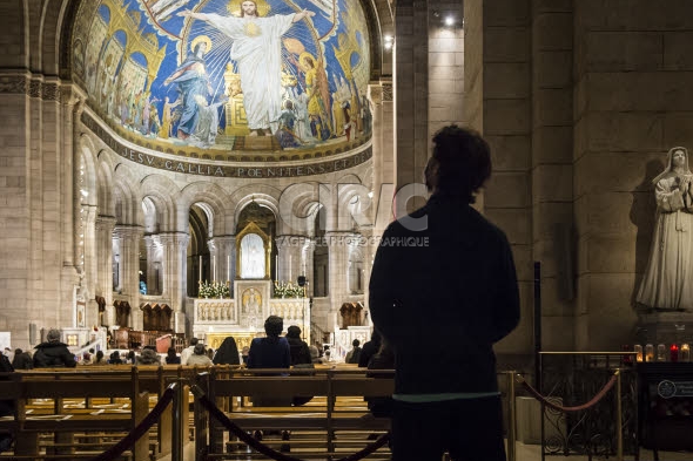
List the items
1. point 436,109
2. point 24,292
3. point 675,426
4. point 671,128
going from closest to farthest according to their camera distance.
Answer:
1. point 675,426
2. point 671,128
3. point 436,109
4. point 24,292

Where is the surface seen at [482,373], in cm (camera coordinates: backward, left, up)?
(-336, -46, -48)

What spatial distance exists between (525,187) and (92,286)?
28737 mm

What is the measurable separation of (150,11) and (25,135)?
10010mm

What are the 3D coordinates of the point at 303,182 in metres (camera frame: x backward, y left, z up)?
(-46.70, 2.01, 2.26)

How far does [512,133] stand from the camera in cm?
1188

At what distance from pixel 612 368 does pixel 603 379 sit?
0.45 meters

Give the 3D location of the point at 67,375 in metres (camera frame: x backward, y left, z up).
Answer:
(-10.71, 2.99, -1.56)

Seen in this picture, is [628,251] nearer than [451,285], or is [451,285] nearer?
[451,285]

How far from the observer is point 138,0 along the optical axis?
3848 centimetres

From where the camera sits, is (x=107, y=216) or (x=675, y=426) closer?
(x=675, y=426)

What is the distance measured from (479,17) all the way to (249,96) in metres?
34.6

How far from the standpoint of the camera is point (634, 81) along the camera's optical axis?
10.7 m

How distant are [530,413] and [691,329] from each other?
1.90m

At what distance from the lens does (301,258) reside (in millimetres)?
47919

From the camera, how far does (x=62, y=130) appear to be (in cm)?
3380

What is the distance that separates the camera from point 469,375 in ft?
10.9

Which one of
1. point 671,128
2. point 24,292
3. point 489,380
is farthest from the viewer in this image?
point 24,292

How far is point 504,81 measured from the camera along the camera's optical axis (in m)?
11.9

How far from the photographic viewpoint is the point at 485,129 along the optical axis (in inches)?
467

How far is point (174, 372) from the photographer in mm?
11636

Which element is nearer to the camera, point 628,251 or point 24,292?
point 628,251

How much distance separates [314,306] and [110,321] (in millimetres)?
10992
